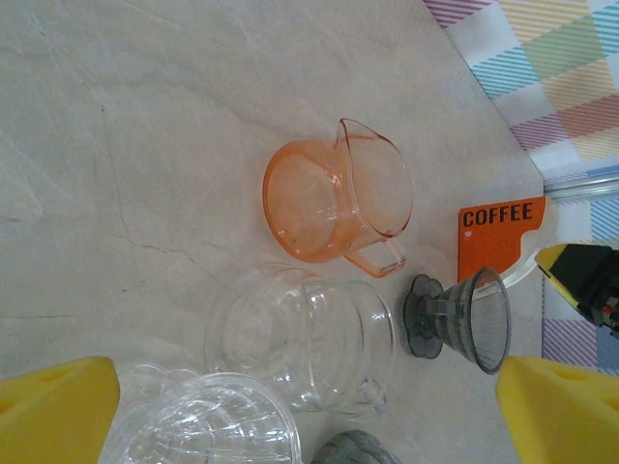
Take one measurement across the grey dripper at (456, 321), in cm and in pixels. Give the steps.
Real size ≈ 12.3 cm
Endpoints: (402, 321), (510, 321)
Size in the image = 510 - 402 = 108 px
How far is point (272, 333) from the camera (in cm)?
29.6
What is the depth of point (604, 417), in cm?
6.2
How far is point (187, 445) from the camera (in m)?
0.238
